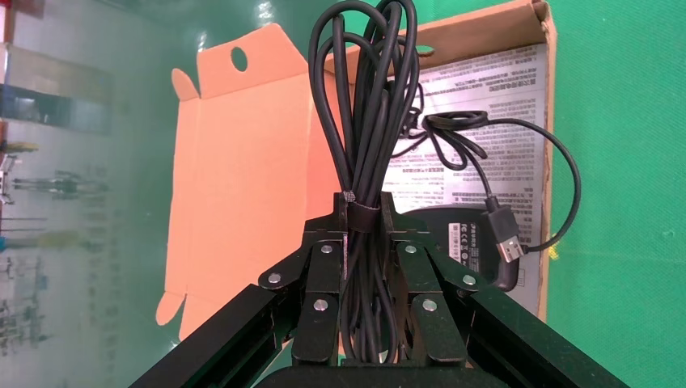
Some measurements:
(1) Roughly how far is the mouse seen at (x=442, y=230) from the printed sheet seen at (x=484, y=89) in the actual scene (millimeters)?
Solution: Best guess: 100 mm.
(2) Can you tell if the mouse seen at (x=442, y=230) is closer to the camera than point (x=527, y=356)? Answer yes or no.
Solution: No.
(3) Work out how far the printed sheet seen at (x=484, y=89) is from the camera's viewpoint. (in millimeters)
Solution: The printed sheet seen at (x=484, y=89) sits about 237 mm away.
